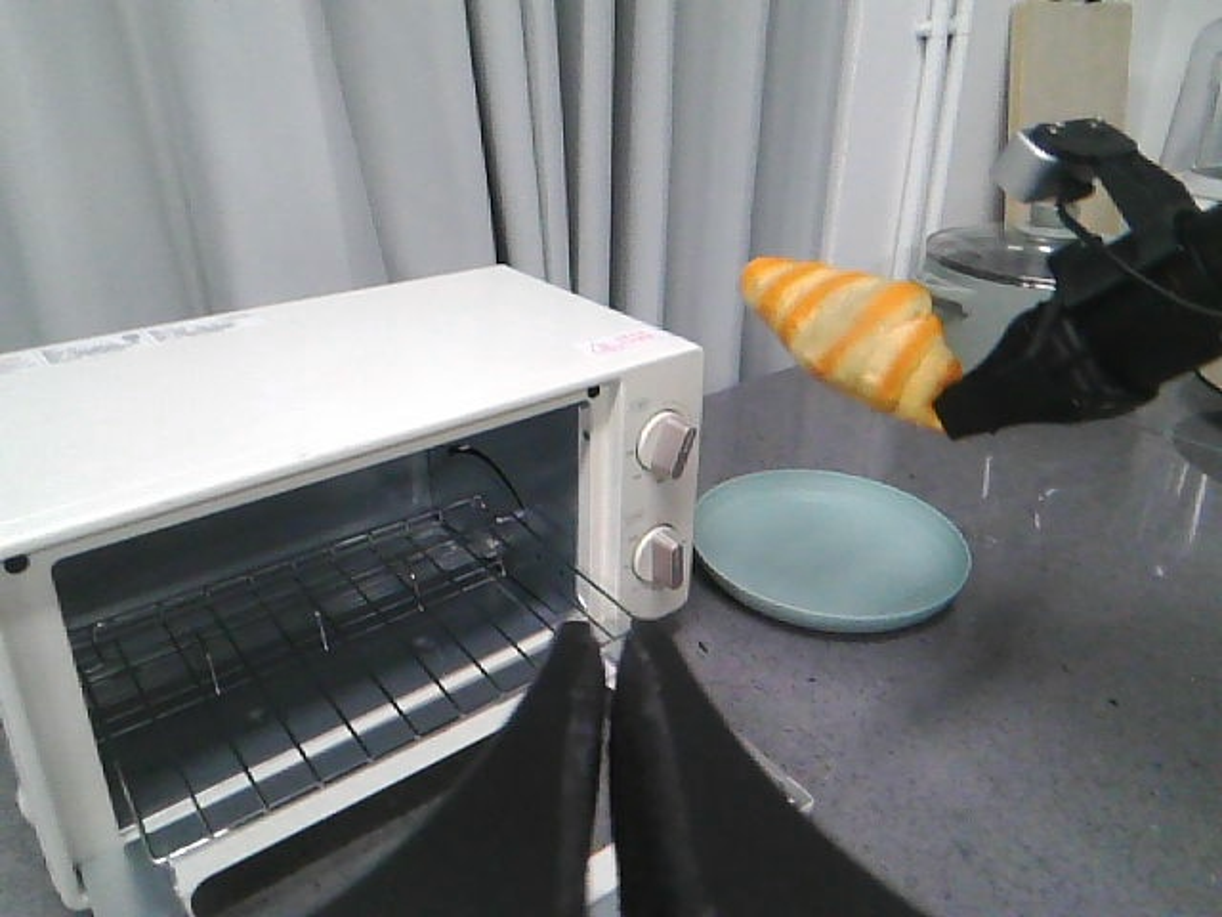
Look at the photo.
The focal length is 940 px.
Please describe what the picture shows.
A black robotic gripper holds a striped croissant above a pale blue-green plate on a grey countertop, beside a white toaster oven with an empty wire rack.
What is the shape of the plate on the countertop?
Round.
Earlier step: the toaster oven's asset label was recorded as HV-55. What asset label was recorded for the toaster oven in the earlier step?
HV-55.
Estimate the bread at pixel (x=850, y=337)'s real width, not how big it looks in the image. Report lengths in centimetres.
Something like 5.9 centimeters.
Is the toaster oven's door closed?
No, the door is open.
Straight-line distance, the cream-white oven at pixel (x=344, y=411) to the bread at pixel (x=850, y=337)? Report lengths in centimetres.
My estimate is 24.5 centimeters.
